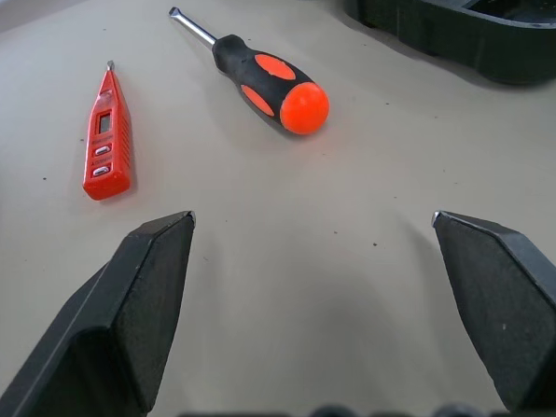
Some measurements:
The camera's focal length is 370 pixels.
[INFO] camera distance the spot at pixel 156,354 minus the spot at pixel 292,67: -3.7 inches
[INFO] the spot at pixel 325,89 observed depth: 7.2 inches
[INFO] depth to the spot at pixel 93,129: 7.1 inches
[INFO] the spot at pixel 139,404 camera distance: 2.7 inches
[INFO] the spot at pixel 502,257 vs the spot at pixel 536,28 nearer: the spot at pixel 502,257
